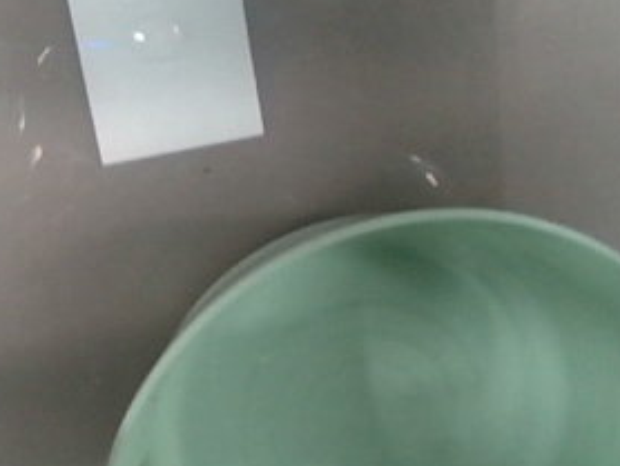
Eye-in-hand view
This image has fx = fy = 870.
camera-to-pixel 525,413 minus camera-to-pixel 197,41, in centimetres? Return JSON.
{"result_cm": 3.1}
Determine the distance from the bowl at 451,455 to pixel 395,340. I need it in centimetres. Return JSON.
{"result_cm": 3.4}
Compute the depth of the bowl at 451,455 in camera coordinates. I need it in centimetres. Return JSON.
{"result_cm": 21.4}
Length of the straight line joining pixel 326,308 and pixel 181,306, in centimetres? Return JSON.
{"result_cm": 3.3}
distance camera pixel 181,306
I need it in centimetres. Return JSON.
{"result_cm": 19.2}
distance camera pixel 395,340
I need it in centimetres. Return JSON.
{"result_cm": 20.3}
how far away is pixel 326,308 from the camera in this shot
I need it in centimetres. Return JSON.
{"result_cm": 19.8}
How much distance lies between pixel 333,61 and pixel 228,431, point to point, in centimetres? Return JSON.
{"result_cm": 8.8}
